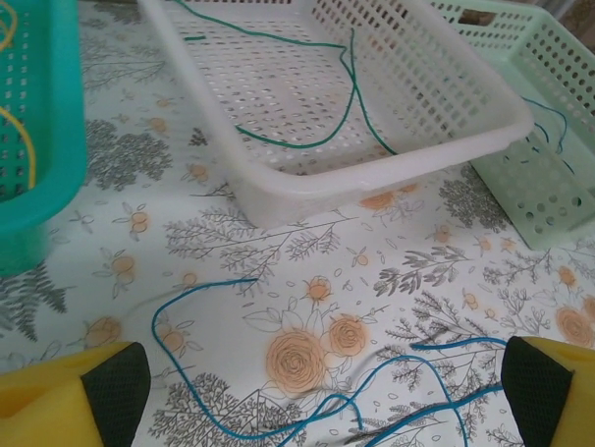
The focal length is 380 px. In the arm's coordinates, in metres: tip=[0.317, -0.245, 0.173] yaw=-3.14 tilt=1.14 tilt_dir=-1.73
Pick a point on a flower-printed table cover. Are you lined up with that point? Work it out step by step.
Flower-printed table cover: at (424, 260)
Going straight down, the gripper lands at: (234, 442)
Error right in the image ≈ 0.143 m
Error up in the image ≈ 0.140 m
Image right, in the arm's axes = (cos(yaw), sin(yaw)) = (cos(-3.14), sin(-3.14)) = (-1.000, -0.002)
Image up, in the arm's axes = (-sin(yaw), cos(yaw)) = (0.002, -1.000)
Move = error right · image right + error up · image up = 0.143 · (-1.000, -0.002) + 0.140 · (0.002, -1.000) = (-0.143, -0.140) m
New position = tip + move = (0.317, -0.245) + (-0.143, -0.140) = (0.174, -0.385) m
Length of the move = √((-0.143)² + (-0.140)²) = 0.200 m
Lined up (within 0.02 m)? 0.200 ≥ 0.02, so no
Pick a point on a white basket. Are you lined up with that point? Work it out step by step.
White basket: at (442, 108)
Going straight down, the gripper lands at: (234, 442)
Error right in the image ≈ 0.151 m
Error up in the image ≈ 0.272 m
Image right, in the arm's axes = (cos(yaw), sin(yaw)) = (cos(-3.14), sin(-3.14)) = (-1.000, -0.002)
Image up, in the arm's axes = (-sin(yaw), cos(yaw)) = (0.002, -1.000)
Move = error right · image right + error up · image up = 0.151 · (-1.000, -0.002) + 0.272 · (0.002, -1.000) = (-0.150, -0.272) m
New position = tip + move = (0.317, -0.245) + (-0.150, -0.272) = (0.167, -0.517) m
Length of the move = √((-0.150)² + (-0.272)²) = 0.311 m
Lined up (within 0.02 m)? 0.311 ≥ 0.02, so no
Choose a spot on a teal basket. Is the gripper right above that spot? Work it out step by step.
Teal basket: at (40, 66)
Going straight down, the gripper lands at: (234, 442)
Error right in the image ≈ -0.194 m
Error up in the image ≈ 0.257 m
Image right, in the arm's axes = (cos(yaw), sin(yaw)) = (cos(-3.14), sin(-3.14)) = (-1.000, -0.002)
Image up, in the arm's axes = (-sin(yaw), cos(yaw)) = (0.002, -1.000)
Move = error right · image right + error up · image up = -0.194 · (-1.000, -0.002) + 0.257 · (0.002, -1.000) = (0.195, -0.257) m
New position = tip + move = (0.317, -0.245) + (0.195, -0.257) = (0.512, -0.502) m
Length of the move = √(0.195² + (-0.257)²) = 0.323 m
Lined up (within 0.02 m)? 0.323 ≥ 0.02, so no
